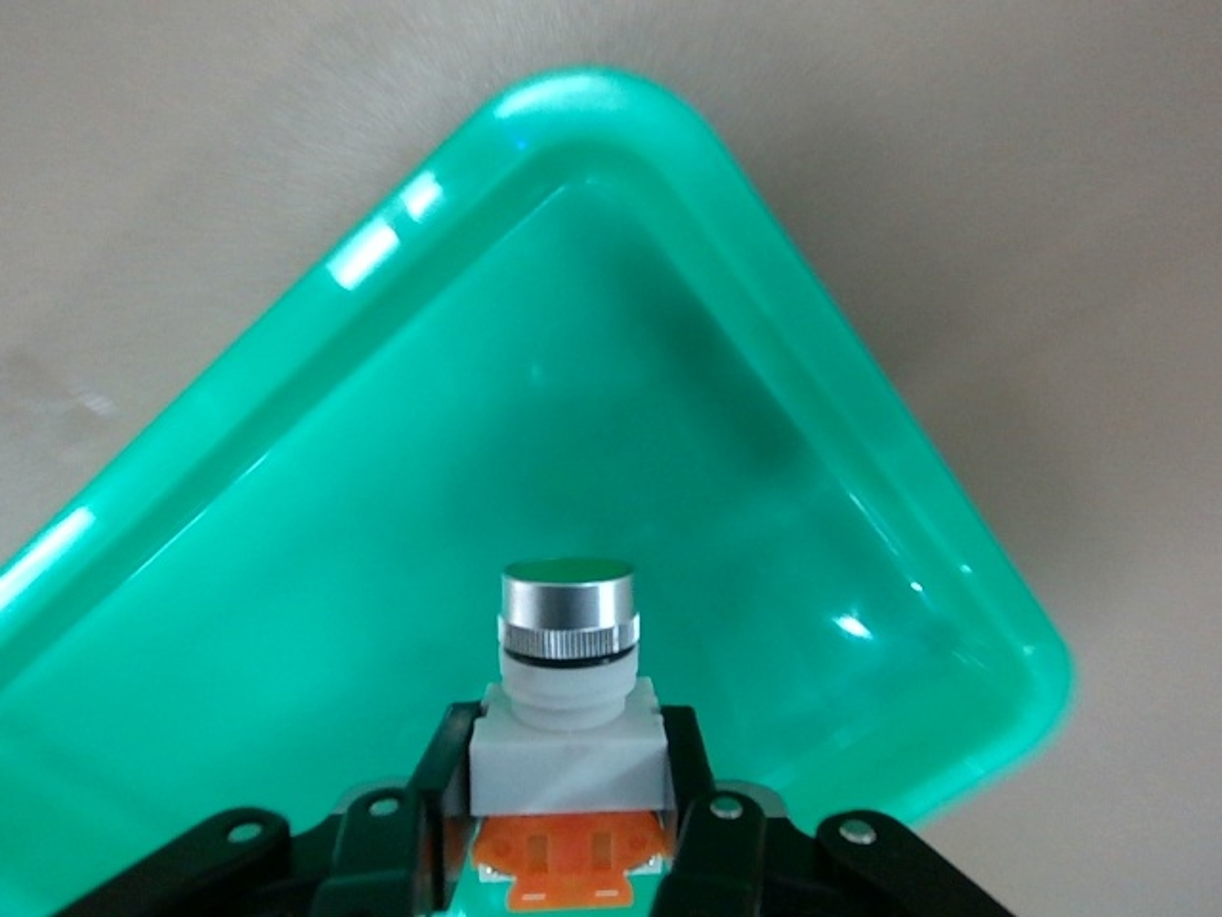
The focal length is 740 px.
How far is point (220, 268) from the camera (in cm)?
19.9
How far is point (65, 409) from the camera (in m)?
0.210
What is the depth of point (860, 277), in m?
0.214
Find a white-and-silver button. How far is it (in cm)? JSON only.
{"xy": [568, 650], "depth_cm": 14.3}
